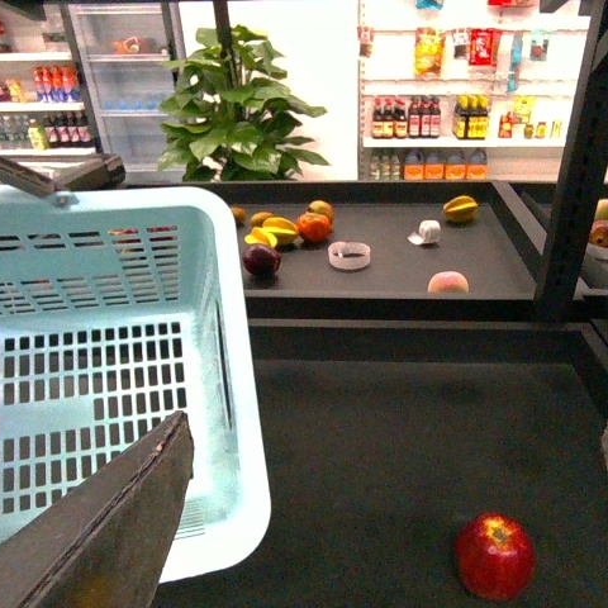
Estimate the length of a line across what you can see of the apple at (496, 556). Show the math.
Actual size ~ 7.6 cm
Opposite edges: (455, 556), (533, 556)
Size in pixels = 533 - 455 = 78 px
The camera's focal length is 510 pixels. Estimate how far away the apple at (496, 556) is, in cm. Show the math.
Depth = focal length * actual size / size in pixels = 510 * 7.6 / 78 = 49.7 cm
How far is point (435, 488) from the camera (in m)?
0.63
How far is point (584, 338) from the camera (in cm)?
80.7
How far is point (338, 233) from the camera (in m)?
1.35
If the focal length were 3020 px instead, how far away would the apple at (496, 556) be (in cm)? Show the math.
Depth = focal length * actual size / size in pixels = 3020 * 7.6 / 78 = 294.3 cm
